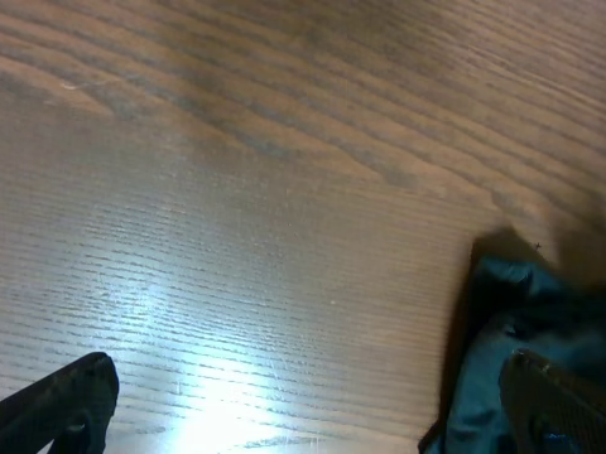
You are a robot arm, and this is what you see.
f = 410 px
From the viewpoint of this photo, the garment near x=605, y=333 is 27 cm away.
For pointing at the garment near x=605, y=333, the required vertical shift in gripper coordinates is down.
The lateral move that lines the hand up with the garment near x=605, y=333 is 20 cm right.
